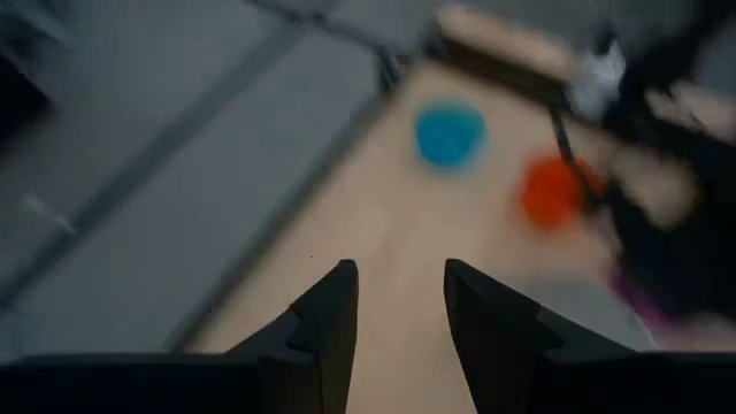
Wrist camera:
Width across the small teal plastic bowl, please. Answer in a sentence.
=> I'd estimate 115 millimeters.
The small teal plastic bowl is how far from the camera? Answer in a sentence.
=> It's about 643 millimeters away.
